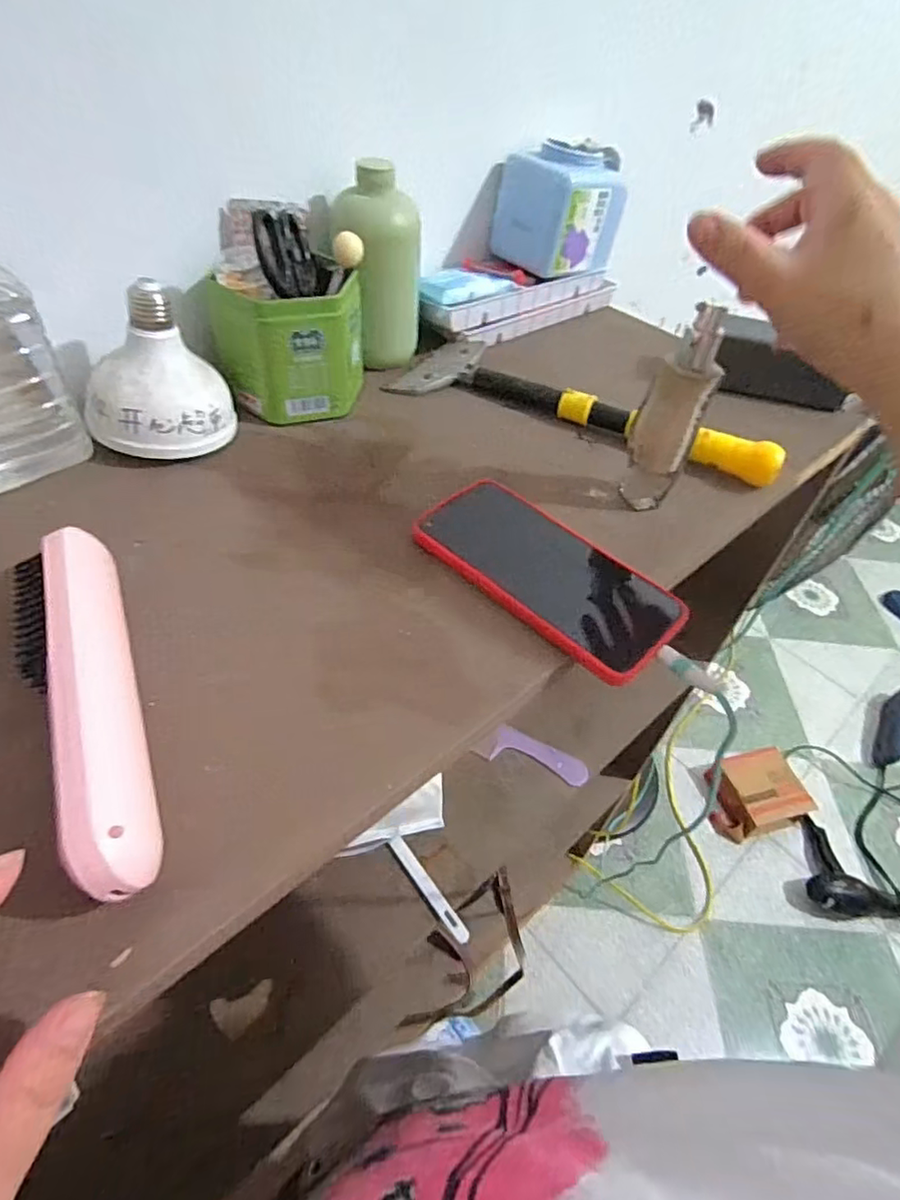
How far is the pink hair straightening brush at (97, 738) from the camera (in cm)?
26.5
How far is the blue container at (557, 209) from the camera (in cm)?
58.2
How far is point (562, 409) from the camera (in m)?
0.482
